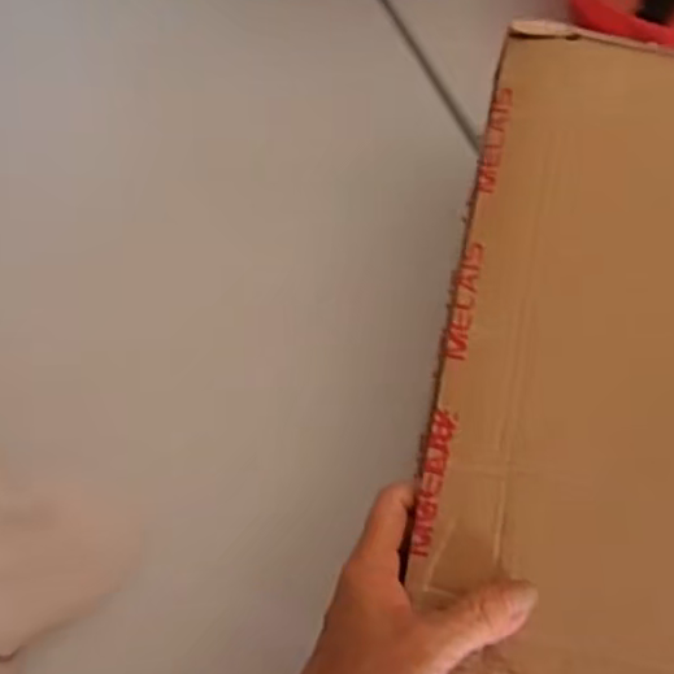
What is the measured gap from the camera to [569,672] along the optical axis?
1.111 feet

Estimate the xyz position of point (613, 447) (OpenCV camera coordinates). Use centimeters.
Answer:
(14.1, 5.5, 38.6)

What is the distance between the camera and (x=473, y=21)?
64.2 cm

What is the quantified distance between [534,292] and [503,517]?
4.67 inches

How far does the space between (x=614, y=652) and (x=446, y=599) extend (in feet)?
0.261

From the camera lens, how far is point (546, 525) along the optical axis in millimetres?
366

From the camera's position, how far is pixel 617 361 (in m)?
0.400

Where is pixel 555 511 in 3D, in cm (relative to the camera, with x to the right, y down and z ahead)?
(10.6, 8.3, 36.9)

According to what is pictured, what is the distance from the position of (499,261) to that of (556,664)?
0.198 meters

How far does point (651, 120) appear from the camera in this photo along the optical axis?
1.409 ft

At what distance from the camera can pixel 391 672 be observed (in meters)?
0.313

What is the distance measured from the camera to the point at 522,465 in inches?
14.85

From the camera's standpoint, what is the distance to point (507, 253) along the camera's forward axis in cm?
41.5

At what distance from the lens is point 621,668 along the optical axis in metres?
0.342

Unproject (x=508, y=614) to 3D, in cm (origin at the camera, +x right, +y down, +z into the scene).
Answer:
(7.6, 12.0, 33.6)
